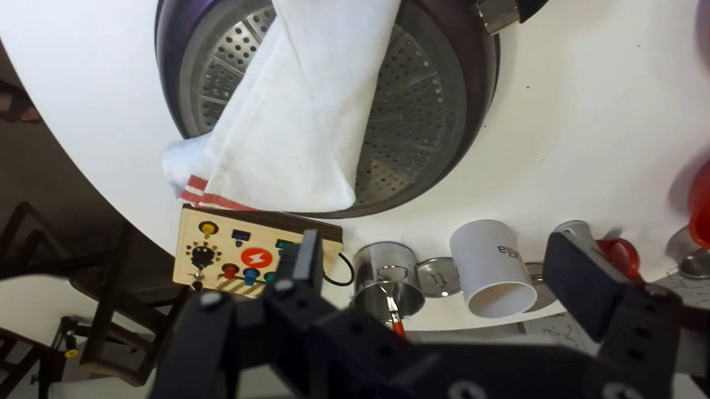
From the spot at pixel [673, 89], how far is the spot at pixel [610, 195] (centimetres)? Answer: 14 cm
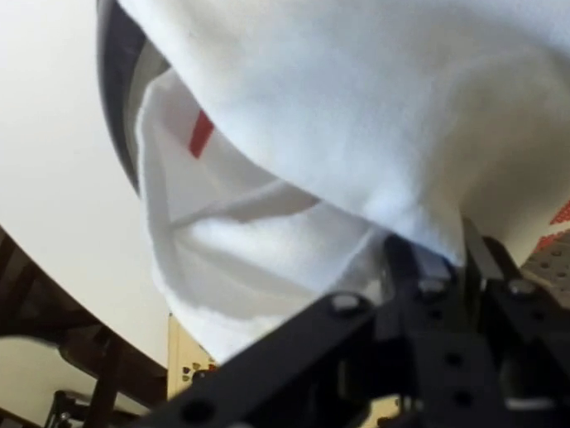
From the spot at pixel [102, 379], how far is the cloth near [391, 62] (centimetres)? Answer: 122 cm
